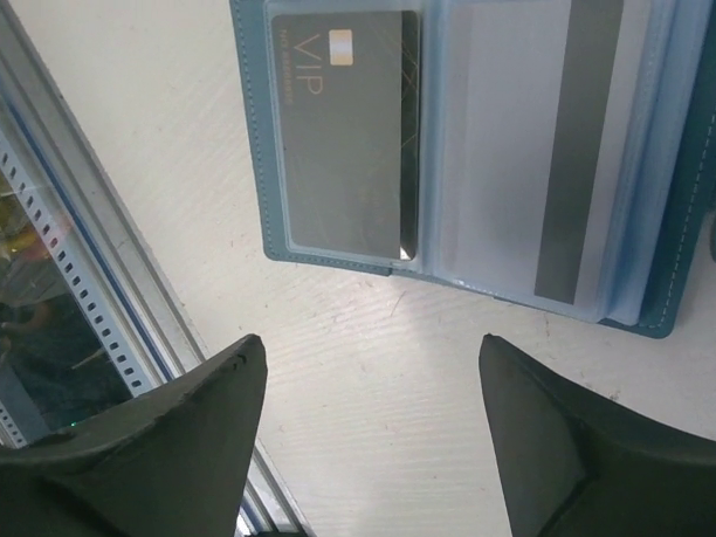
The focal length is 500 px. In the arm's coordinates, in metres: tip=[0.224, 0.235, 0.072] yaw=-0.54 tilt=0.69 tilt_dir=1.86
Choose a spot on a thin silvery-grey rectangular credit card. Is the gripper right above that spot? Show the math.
Thin silvery-grey rectangular credit card: pixel (345, 55)
Spot straight below the gripper: (439, 281)
Gap right in the image ≈ -0.036 m
Gap up in the image ≈ 0.076 m
Image right, in the arm's axes = (cos(yaw), sin(yaw)) = (cos(-0.54), sin(-0.54)) = (0.858, -0.514)
Image up, in the arm's axes = (-sin(yaw), cos(yaw)) = (0.514, 0.858)
Move = gap right · image right + gap up · image up = -0.036 · (0.858, -0.514) + 0.076 · (0.514, 0.858) = (0.008, 0.084) m
New position = tip + move = (0.224, 0.235) + (0.008, 0.084) = (0.232, 0.319) m
Length of the move = √(0.008² + 0.084²) = 0.084 m
Lined up (within 0.02 m)? 0.084 ≥ 0.02, so no
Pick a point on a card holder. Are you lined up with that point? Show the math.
Card holder: pixel (476, 129)
Spot straight below the gripper: (439, 281)
Gap right in the image ≈ 0.010 m
Gap up in the image ≈ 0.055 m
Image right, in the arm's axes = (cos(yaw), sin(yaw)) = (cos(-0.54), sin(-0.54)) = (0.858, -0.514)
Image up, in the arm's axes = (-sin(yaw), cos(yaw)) = (0.514, 0.858)
Move = gap right · image right + gap up · image up = 0.010 · (0.858, -0.514) + 0.055 · (0.514, 0.858) = (0.037, 0.042) m
New position = tip + move = (0.224, 0.235) + (0.037, 0.042) = (0.261, 0.277) m
Length of the move = √(0.037² + 0.042²) = 0.056 m
Lined up (within 0.02 m)? 0.056 ≥ 0.02, so no
